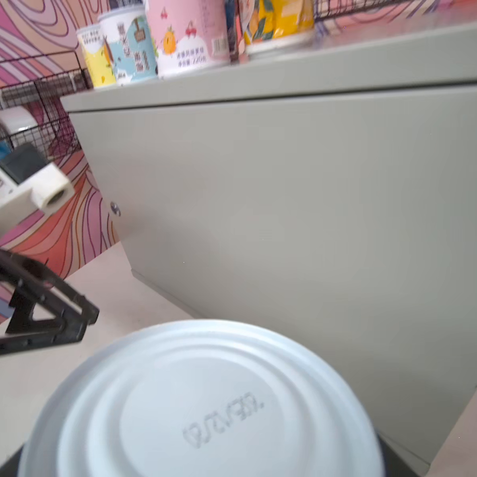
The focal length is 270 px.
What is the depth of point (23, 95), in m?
0.544
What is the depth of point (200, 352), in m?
0.088
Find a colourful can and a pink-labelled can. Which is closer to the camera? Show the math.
Colourful can: pixel (124, 22), depth ≈ 27.7 cm
Pink-labelled can: pixel (187, 24), depth ≈ 22.6 cm
Comparison: 22.6 < 27.7
Closer: pink-labelled can
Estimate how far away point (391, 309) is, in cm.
20.0
